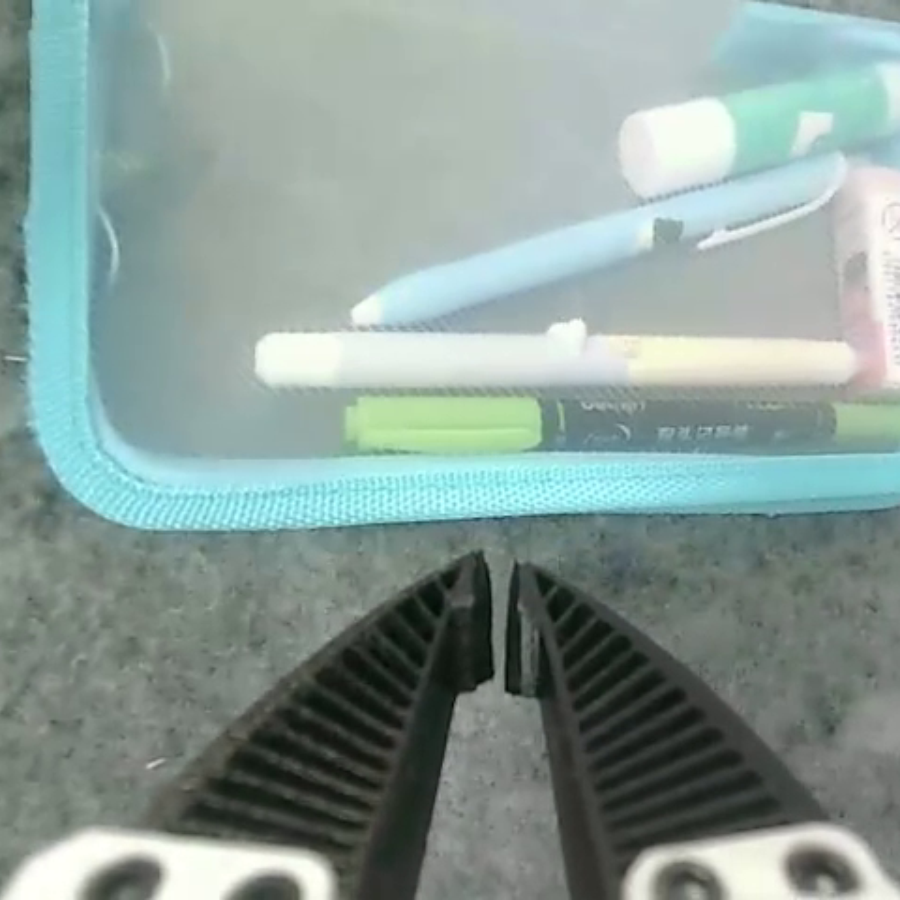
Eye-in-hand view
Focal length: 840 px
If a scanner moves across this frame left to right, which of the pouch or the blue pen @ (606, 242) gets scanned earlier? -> The pouch
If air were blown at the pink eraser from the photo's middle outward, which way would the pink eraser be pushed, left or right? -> Right
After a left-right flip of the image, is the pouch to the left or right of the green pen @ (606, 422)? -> Right
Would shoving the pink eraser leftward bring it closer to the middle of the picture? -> Yes
